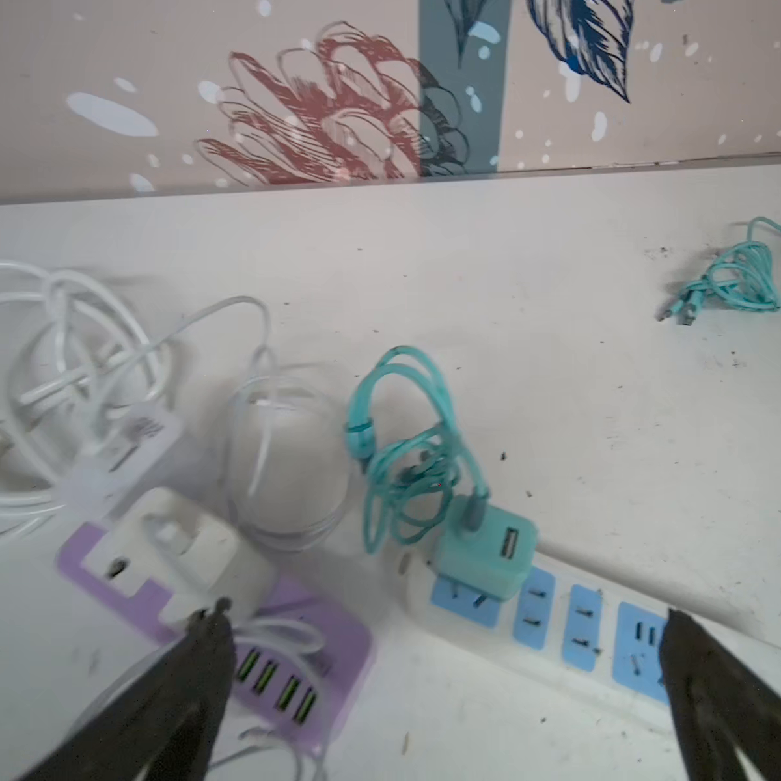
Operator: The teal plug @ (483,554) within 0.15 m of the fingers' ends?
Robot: yes
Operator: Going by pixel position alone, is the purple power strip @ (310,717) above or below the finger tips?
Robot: below
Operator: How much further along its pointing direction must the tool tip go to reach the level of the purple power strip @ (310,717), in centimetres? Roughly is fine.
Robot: about 4 cm
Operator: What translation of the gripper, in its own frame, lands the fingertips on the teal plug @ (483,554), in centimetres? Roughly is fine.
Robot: right by 2 cm, down by 5 cm, forward by 7 cm
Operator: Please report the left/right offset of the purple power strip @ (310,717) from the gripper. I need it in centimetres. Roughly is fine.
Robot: left by 6 cm
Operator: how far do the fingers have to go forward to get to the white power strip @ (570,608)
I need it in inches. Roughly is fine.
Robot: about 3 in
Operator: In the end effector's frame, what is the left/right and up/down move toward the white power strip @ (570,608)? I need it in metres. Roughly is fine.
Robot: right by 0.06 m, down by 0.10 m
